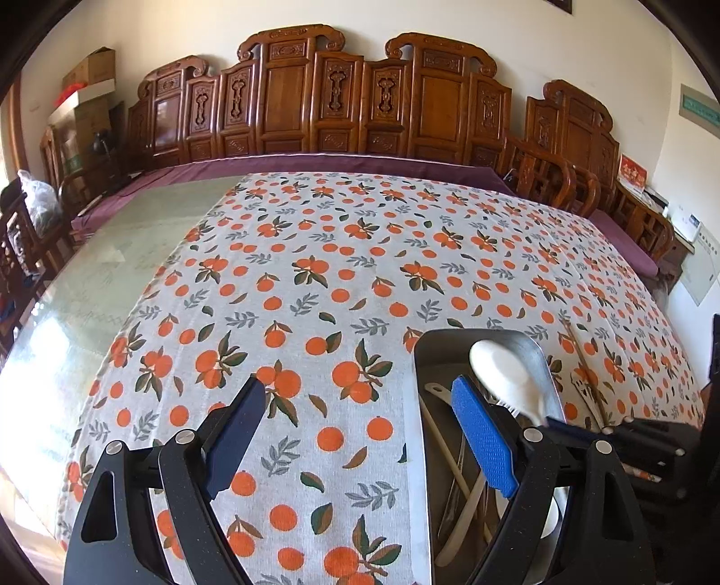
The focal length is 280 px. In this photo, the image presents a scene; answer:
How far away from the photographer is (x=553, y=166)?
2.275ft

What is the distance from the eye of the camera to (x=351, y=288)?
1.054ft

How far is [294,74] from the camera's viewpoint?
0.90 metres

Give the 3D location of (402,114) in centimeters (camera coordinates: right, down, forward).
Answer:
(19.1, -84.6, 99.9)

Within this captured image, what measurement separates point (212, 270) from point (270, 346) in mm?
162

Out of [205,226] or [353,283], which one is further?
[205,226]

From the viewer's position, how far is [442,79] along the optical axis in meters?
0.89

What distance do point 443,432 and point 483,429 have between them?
137mm

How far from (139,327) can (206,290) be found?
0.10 meters

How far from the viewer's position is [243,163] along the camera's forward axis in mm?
1008

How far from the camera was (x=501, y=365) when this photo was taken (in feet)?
0.50

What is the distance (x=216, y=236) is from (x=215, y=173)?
0.79m

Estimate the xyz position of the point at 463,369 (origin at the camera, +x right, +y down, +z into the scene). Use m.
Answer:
(0.099, 0.060, 0.248)

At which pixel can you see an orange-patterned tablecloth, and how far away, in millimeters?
(338,269), 345 millimeters

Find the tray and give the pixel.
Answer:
(420,405)

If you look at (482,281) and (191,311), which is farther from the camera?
(482,281)

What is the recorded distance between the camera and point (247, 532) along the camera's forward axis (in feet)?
0.46

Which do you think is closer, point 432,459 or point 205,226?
point 432,459

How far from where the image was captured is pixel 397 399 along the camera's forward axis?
0.23m
